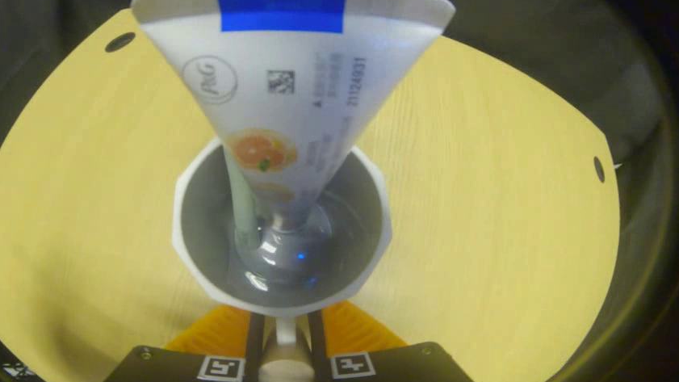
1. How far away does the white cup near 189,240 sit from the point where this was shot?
About 8.0 cm from the camera.
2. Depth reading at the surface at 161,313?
I'd estimate 13.5 cm.
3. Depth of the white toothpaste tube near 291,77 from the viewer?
Around 3.5 cm.
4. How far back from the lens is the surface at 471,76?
Depth: 27.5 cm.
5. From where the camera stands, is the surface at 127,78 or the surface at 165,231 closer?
The surface at 165,231, I think.
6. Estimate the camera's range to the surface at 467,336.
17.6 cm or so.
